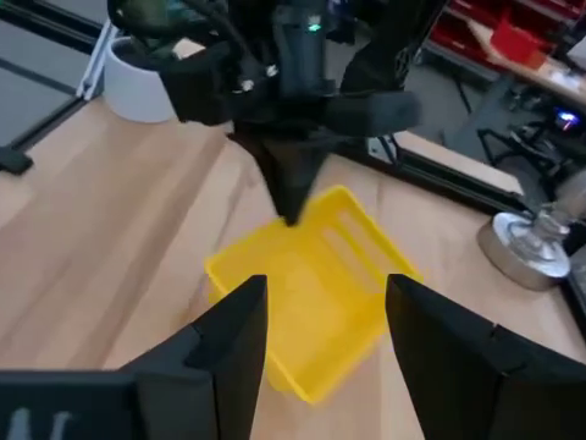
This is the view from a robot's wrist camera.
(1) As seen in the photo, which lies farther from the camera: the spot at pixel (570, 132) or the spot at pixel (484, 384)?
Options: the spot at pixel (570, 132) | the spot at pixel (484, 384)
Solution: the spot at pixel (570, 132)
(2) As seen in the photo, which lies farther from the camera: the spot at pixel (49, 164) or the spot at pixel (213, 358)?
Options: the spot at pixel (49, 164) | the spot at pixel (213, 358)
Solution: the spot at pixel (49, 164)
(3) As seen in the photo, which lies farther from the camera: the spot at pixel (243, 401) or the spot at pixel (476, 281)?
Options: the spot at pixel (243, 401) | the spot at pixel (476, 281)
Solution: the spot at pixel (476, 281)
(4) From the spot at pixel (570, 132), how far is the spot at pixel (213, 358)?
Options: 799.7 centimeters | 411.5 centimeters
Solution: 411.5 centimeters
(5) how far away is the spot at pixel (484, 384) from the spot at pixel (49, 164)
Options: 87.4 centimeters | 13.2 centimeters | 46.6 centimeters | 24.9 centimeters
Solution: 46.6 centimeters
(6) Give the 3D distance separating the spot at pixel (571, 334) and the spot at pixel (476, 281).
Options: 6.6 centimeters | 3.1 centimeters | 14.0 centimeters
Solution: 14.0 centimeters
